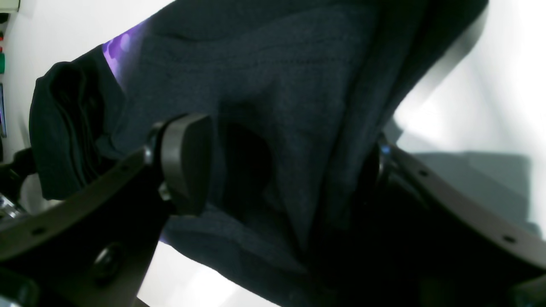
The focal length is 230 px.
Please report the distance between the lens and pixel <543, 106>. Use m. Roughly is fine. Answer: 0.09m
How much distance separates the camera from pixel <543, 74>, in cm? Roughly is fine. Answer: 9cm
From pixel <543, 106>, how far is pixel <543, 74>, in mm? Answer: 13mm
